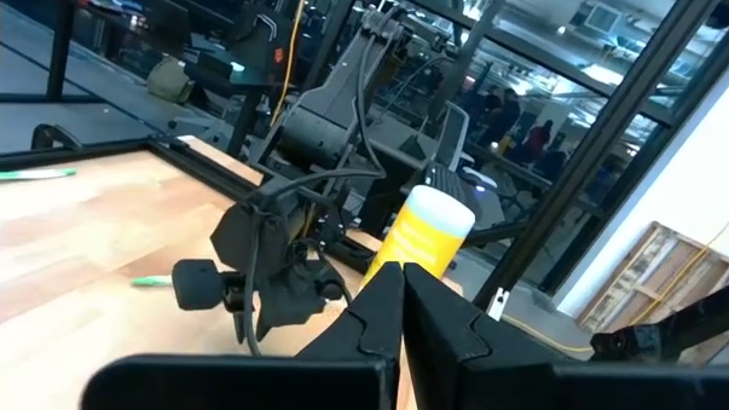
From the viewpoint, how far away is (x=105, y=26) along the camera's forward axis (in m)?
3.662

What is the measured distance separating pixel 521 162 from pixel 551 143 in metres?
0.297

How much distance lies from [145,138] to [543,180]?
339.2 cm

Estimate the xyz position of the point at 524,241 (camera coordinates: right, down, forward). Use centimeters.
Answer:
(26.5, 6.0, 64.7)

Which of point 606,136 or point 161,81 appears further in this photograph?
point 161,81

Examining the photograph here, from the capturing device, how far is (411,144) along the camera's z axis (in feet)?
3.918

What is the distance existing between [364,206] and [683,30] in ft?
2.771

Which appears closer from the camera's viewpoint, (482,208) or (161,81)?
(482,208)

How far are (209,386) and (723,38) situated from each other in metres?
4.145

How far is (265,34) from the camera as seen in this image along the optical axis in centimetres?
308.3

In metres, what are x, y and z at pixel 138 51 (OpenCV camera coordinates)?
(-2.111, -1.434, 3.632)

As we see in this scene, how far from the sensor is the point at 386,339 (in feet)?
0.208

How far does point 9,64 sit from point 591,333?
4973mm

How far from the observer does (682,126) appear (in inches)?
118.01

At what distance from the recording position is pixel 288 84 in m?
2.449

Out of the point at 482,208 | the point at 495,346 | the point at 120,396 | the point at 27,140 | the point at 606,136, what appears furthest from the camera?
the point at 27,140

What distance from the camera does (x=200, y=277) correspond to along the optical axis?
0.385m

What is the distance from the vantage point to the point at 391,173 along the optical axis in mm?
1155

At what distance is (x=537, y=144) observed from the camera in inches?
136.51

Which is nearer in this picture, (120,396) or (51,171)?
(120,396)

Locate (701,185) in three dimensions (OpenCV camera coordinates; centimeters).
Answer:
(251.1, -14.4, 289.3)

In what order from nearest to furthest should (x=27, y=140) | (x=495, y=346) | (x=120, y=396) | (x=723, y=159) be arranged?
(x=120, y=396) → (x=495, y=346) → (x=27, y=140) → (x=723, y=159)

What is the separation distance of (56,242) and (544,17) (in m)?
3.711
